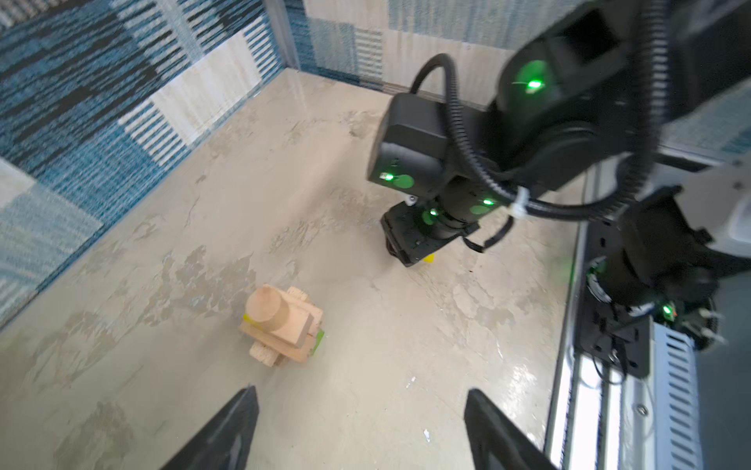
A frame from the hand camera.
left or right for the wood block tower seen at [282, 325]
Left.
How far ahead of your fingertips is the wood block tower seen at [282, 325], counting only the way the gripper faces? Answer in centimeters.
11.8 centimetres.
